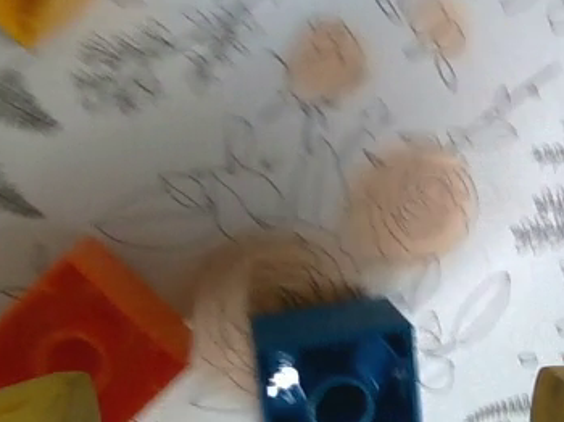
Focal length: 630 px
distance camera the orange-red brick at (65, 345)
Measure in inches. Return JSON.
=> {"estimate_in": 4.7}
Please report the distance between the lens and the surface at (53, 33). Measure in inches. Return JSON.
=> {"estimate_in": 5.1}
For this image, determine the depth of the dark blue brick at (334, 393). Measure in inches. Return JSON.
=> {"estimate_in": 5.1}
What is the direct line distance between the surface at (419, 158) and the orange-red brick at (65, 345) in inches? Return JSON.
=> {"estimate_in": 3.3}
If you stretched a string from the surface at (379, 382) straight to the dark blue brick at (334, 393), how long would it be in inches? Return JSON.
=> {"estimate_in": 0.4}
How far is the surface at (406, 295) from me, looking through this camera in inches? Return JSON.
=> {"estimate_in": 5.8}
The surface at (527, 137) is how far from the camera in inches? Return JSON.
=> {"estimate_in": 5.7}
